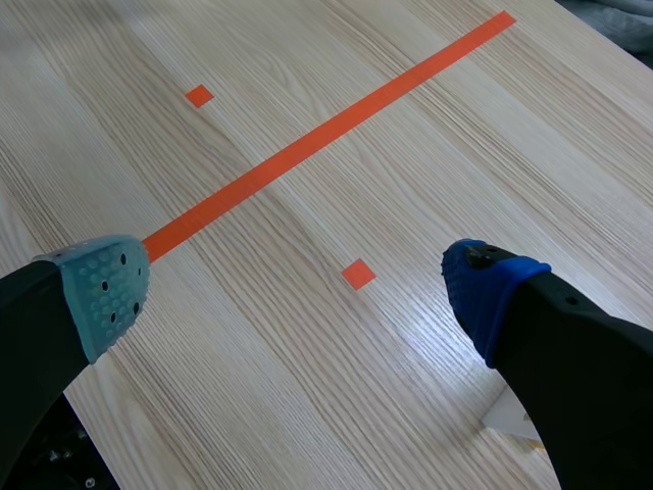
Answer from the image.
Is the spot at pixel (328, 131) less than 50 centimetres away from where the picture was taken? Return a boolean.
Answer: true
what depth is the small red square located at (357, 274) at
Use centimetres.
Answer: Roughly 31.0 centimetres from the viewpoint.
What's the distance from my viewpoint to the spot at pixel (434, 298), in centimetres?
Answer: The camera is 30.7 centimetres from the spot at pixel (434, 298).
